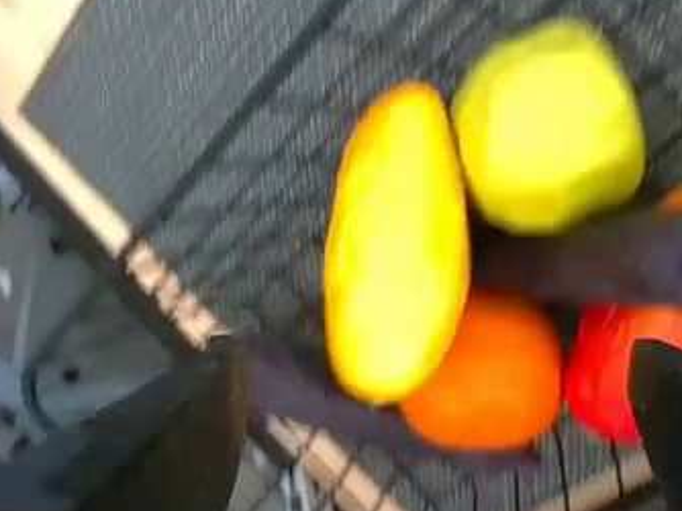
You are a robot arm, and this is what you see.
### Would you say the yellow-green round fruit is less than 8 centimetres from the gripper's fingertips? Return a boolean.
false

